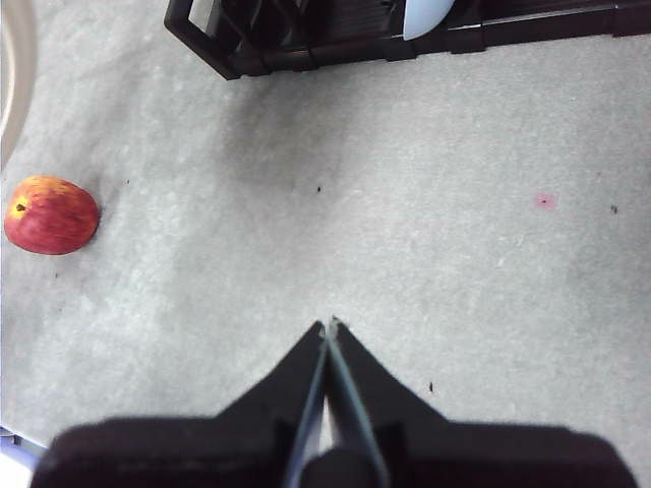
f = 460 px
1. how far is the apple at 53,216 off the gripper centerline, left or right? No need to be exact.
25 centimeters left
